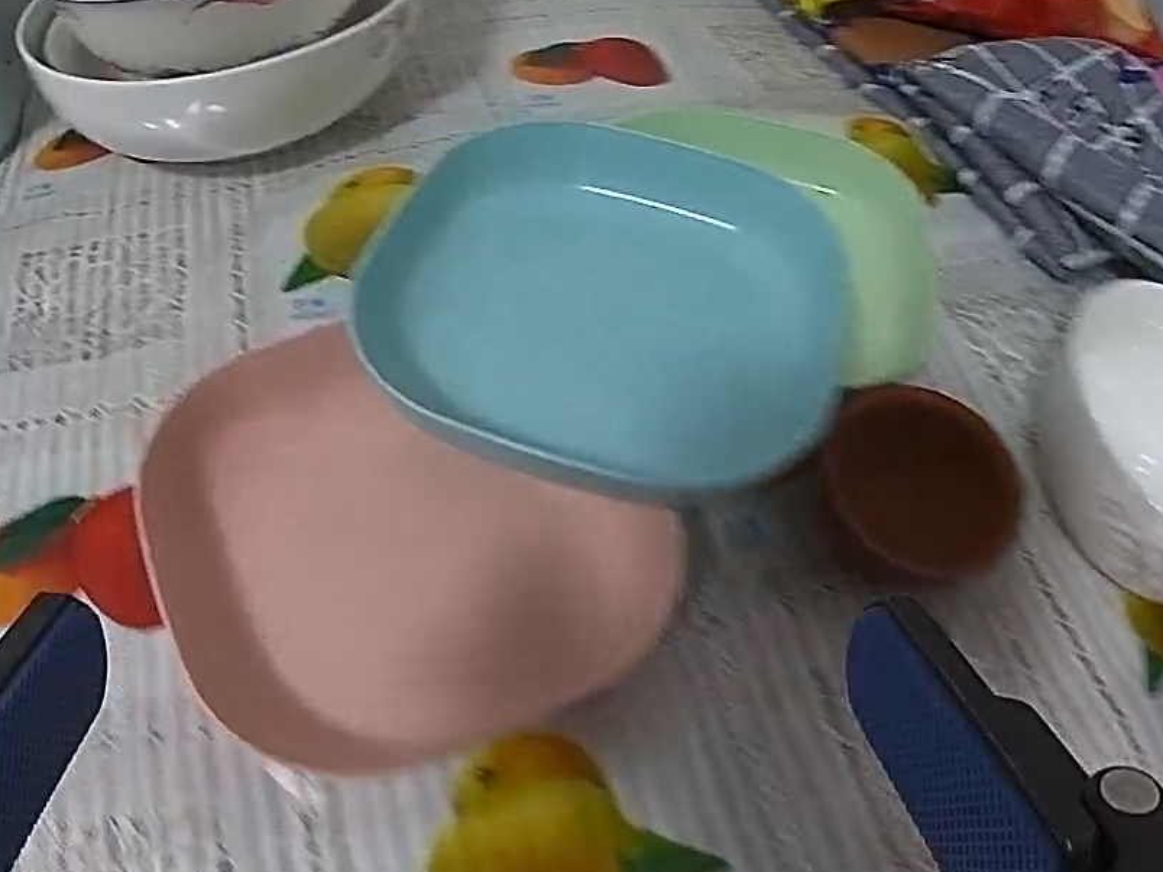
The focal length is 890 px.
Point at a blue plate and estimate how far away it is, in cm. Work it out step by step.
Position in the image: (593, 305)
Opposite edges: (372, 243), (836, 372)
Size in the image = √((836 - 372)² + (372 - 243)²) = 482 px
True size ≈ 14.3 cm
Depth = focal length × true size / size in the image = 890 × 14.3 / 482 = 26.4 cm
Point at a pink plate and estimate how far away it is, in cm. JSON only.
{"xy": [376, 599], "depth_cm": 24.9}
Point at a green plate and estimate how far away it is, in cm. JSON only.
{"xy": [874, 208], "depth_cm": 33.9}
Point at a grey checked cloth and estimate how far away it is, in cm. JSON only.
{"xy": [1100, 155], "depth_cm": 31.5}
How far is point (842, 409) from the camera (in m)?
0.26
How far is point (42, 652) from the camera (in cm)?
9.1
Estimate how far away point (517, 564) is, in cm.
25.3
